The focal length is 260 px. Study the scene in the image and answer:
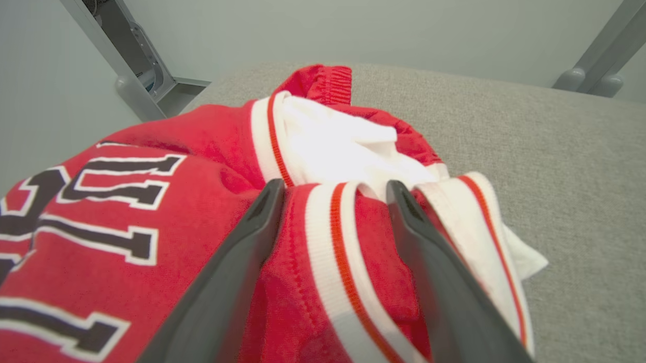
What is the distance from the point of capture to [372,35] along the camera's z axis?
18.80 inches

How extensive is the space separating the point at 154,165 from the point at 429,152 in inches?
5.00

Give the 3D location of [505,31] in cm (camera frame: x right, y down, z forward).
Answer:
(30.9, -25.5, 40.6)

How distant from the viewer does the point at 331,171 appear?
0.350 ft

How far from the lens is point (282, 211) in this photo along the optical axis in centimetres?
9.1

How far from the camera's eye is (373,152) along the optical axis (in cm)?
11.6

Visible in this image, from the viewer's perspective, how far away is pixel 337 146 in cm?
11.3

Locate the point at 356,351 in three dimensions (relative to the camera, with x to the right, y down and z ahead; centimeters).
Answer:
(0.9, 4.6, 6.8)

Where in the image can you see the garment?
(149, 213)

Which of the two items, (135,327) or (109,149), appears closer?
(135,327)

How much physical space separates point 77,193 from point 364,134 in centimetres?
12.5

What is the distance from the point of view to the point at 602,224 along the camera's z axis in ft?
0.46

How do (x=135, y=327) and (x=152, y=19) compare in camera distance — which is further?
(x=152, y=19)

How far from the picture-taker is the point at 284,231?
0.276 feet

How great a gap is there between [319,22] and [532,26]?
1.209 feet

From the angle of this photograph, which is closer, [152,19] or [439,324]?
[439,324]

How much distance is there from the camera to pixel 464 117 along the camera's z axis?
0.20 m

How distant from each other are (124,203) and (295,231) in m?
0.07
